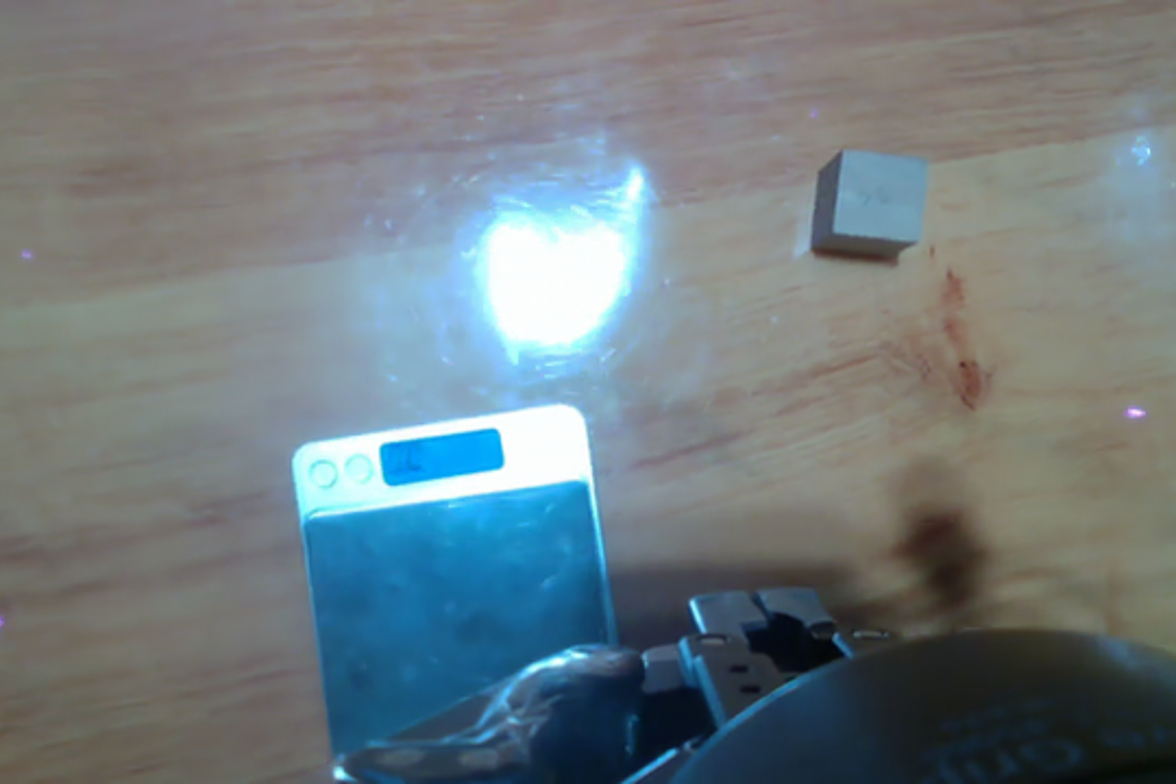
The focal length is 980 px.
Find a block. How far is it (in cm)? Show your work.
Location: (872, 184)
Endpoints: (817, 198), (923, 209)
Size in the image = sqrt((923 - 817)^2 + (209 - 198)^2) = 107 px
Physical size: about 3.7 cm
Depth = focal length * physical size / size in the image = 980 * 3.7 / 107 = 33.9 cm
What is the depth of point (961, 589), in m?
0.367
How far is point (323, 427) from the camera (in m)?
0.361
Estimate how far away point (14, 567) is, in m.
0.356
